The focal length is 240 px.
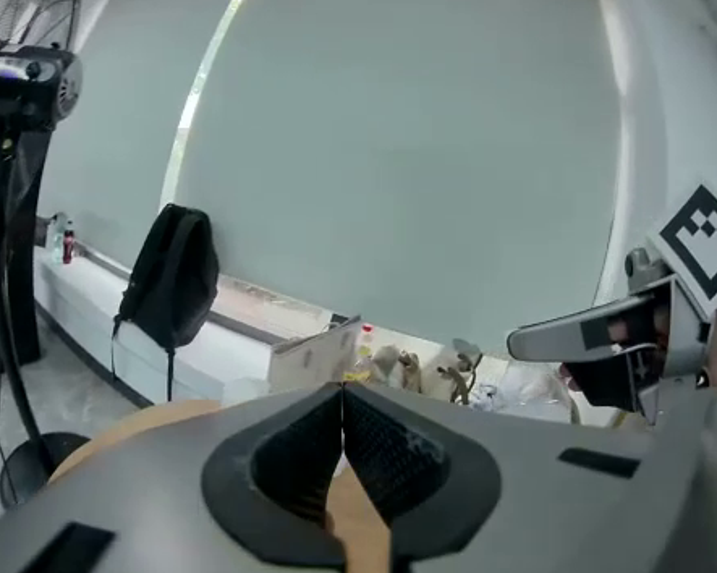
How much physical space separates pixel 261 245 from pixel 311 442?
819 mm

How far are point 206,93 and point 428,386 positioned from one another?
1325 mm

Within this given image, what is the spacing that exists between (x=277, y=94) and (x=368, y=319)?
868 mm

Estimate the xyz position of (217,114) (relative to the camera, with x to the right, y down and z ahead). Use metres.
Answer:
(-0.541, -0.668, 0.732)

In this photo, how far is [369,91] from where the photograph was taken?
68.1cm

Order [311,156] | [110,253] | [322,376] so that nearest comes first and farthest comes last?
[322,376]
[311,156]
[110,253]

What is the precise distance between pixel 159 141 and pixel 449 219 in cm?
122.3

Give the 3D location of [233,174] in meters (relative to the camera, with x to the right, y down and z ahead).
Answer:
(-0.449, -0.406, 0.770)

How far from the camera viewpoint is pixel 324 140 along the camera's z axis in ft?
2.379

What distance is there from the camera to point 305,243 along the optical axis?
2.596 ft

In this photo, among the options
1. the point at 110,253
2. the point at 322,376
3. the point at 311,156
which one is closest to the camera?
the point at 322,376

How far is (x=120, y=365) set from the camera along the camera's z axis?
2.369ft

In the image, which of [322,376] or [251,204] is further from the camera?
[251,204]

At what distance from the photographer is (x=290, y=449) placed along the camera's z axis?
6.7cm

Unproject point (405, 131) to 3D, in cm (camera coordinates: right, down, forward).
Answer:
(15.8, -49.3, 69.9)

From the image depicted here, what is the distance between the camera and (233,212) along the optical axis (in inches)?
31.25

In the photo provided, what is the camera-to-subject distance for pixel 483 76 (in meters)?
0.635

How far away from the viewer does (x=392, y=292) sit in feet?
2.602

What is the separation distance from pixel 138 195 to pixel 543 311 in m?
1.707

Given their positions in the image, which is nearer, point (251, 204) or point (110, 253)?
point (251, 204)

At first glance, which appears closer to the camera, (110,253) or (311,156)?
(311,156)

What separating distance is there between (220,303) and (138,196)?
635 mm

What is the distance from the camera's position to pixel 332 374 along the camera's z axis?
699mm
